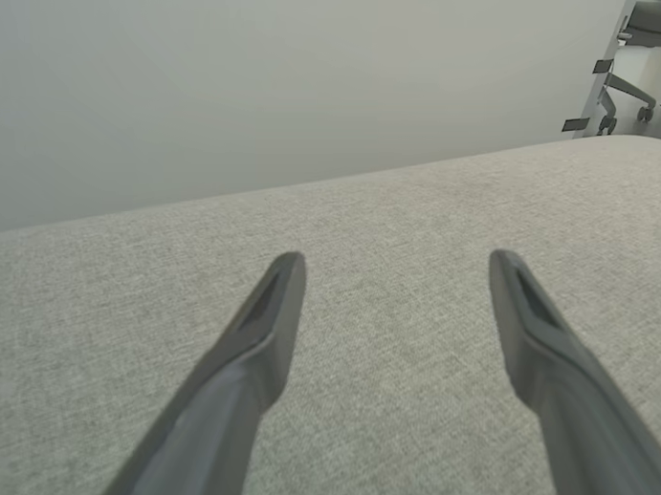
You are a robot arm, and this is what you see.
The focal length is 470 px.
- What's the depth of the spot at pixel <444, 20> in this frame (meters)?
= 0.502
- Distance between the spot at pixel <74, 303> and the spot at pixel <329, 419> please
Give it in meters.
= 0.099
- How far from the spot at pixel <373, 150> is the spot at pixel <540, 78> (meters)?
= 0.279
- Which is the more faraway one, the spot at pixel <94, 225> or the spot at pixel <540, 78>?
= spot at pixel <540, 78>
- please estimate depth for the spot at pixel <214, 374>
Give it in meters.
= 0.077
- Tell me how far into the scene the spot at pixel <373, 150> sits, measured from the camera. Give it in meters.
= 0.558
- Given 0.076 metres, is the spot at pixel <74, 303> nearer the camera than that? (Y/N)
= N
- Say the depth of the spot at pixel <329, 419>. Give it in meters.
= 0.133
